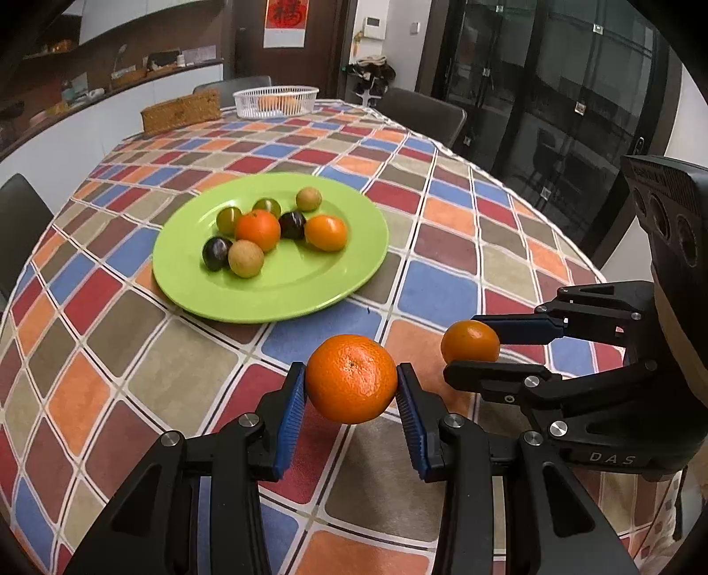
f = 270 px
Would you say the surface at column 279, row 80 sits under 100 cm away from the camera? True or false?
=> False.
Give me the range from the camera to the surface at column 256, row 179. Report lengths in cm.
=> Somewhere near 29.1 cm.
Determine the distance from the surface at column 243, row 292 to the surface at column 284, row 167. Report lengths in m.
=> Best guess: 0.262 m.
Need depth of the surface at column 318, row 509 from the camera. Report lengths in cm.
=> The surface at column 318, row 509 sits about 11.3 cm away.
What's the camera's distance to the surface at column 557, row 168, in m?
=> About 0.910 m.
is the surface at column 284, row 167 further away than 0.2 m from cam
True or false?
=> True.
